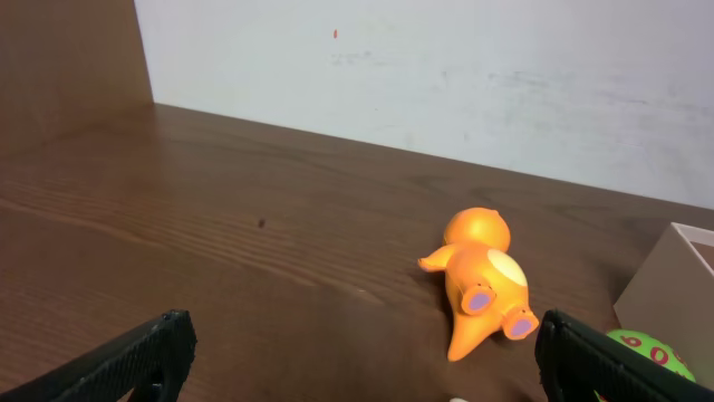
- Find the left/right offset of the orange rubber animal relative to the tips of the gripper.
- Right by 3.7 inches
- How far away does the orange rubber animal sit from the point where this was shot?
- 10.5 inches
